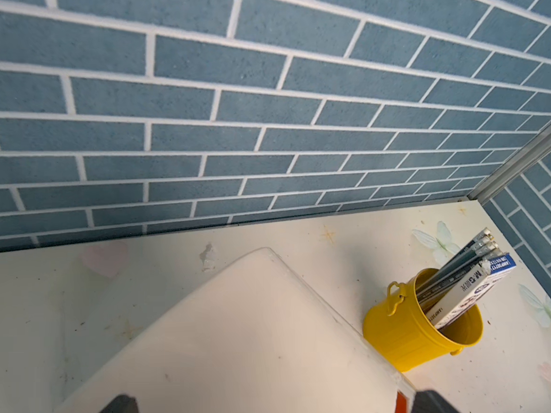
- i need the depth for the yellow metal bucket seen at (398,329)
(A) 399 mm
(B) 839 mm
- A
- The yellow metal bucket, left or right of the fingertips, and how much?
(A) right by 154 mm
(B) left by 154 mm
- A
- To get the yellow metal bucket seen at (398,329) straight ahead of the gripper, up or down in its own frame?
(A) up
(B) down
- B
